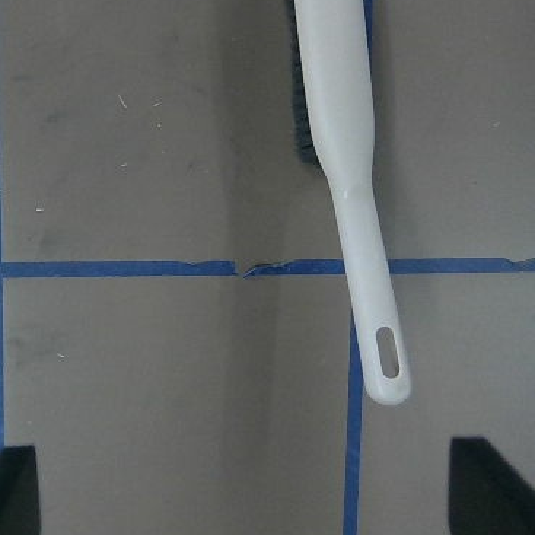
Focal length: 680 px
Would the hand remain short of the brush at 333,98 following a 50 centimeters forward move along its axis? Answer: Nope.
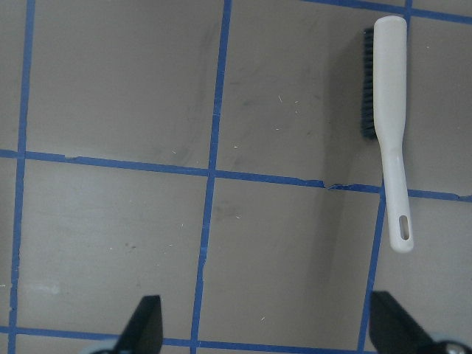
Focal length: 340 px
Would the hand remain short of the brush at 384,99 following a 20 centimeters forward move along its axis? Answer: Yep.
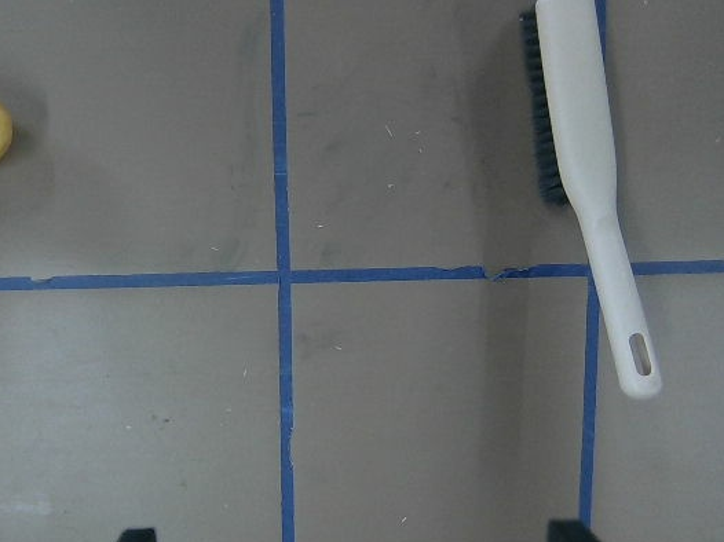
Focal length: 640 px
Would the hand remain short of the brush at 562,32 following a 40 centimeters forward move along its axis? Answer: Nope.
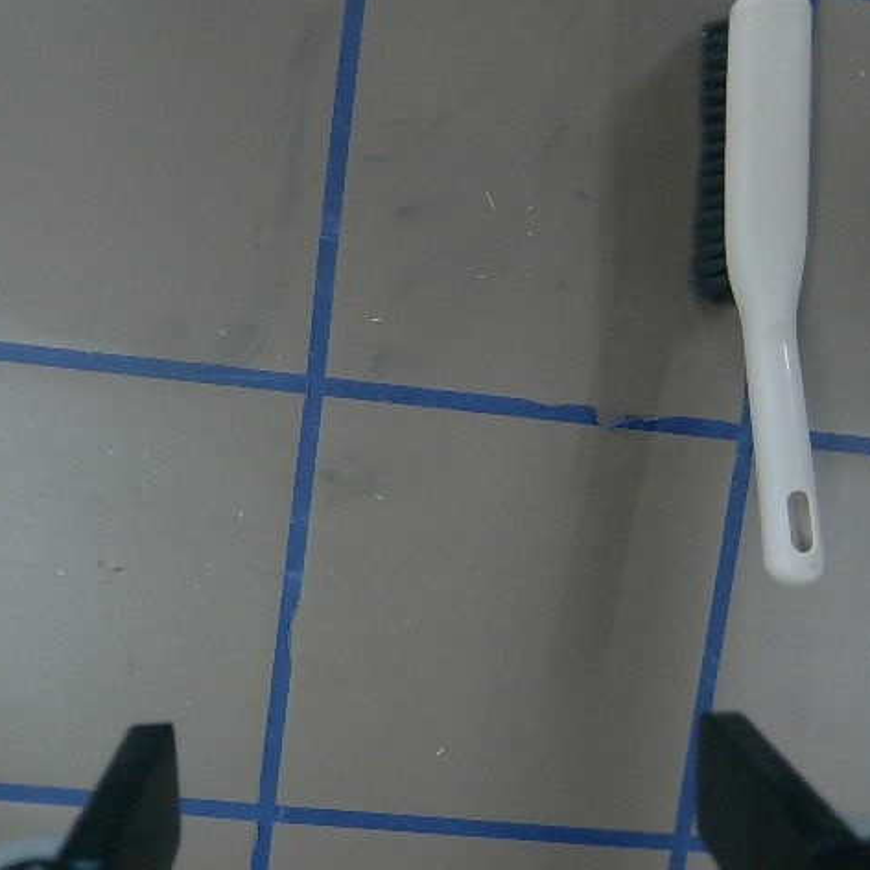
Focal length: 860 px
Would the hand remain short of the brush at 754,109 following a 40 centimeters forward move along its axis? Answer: Nope.
